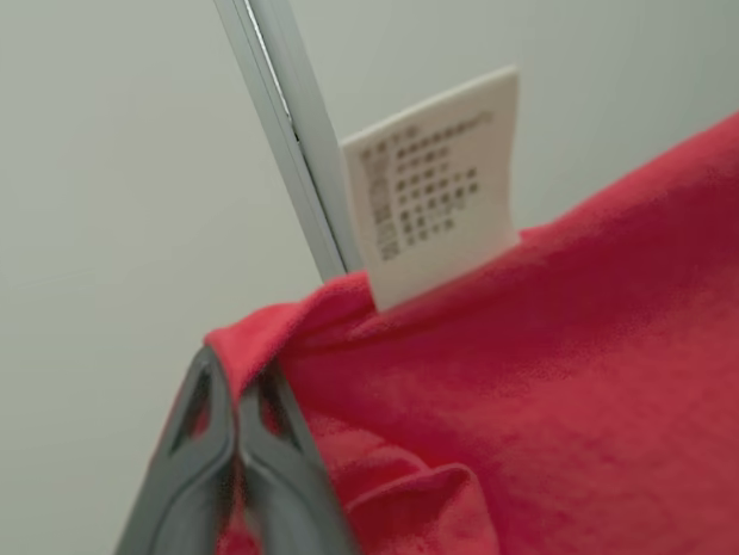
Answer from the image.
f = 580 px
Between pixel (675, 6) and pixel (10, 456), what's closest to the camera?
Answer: Pixel (10, 456).
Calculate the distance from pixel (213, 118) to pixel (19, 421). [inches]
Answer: 15.2 inches.
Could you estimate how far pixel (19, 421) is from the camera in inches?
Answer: 21.3 inches.
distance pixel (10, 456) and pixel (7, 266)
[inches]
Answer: 7.9 inches.
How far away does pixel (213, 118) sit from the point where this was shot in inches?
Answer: 24.6 inches.
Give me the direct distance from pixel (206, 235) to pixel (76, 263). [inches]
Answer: 5.6 inches.
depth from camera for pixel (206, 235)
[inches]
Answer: 24.7 inches.
